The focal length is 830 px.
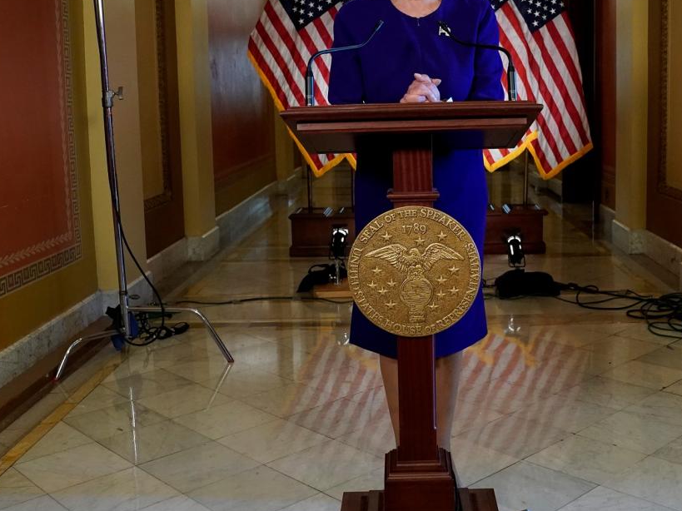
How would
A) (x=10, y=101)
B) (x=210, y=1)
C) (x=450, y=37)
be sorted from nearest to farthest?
(x=450, y=37), (x=10, y=101), (x=210, y=1)

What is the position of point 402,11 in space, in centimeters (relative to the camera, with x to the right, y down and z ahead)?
(15, -60, 201)

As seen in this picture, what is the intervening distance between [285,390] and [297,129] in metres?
2.00

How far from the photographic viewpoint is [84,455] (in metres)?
2.99

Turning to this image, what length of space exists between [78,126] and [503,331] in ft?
8.07

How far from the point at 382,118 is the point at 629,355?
2564 millimetres

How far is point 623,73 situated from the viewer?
649 cm

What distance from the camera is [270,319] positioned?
15.7ft

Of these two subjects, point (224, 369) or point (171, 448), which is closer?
point (171, 448)

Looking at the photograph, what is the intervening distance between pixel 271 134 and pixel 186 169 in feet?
14.1

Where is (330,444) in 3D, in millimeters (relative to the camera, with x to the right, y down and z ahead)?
(-32, 657, 2963)

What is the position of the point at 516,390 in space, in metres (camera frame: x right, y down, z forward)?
(0.73, 0.56, 3.42)

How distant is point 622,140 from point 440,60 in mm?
5119

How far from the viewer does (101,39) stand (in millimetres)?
3875

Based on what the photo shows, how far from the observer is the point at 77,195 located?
4457 mm

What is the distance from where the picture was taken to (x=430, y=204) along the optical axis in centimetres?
183

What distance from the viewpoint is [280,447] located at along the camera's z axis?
2.96 m

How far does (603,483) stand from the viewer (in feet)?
8.33

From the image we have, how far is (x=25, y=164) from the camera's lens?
3.88 meters

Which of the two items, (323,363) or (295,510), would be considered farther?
(323,363)

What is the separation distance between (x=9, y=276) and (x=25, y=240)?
210 mm

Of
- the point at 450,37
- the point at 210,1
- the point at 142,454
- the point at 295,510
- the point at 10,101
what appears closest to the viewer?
the point at 450,37

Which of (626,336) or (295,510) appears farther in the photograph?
(626,336)
